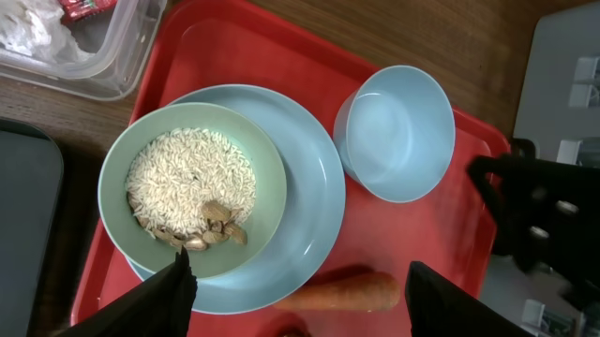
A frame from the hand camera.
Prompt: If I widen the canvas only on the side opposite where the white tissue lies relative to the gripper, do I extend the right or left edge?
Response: right

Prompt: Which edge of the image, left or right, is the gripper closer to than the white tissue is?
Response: right

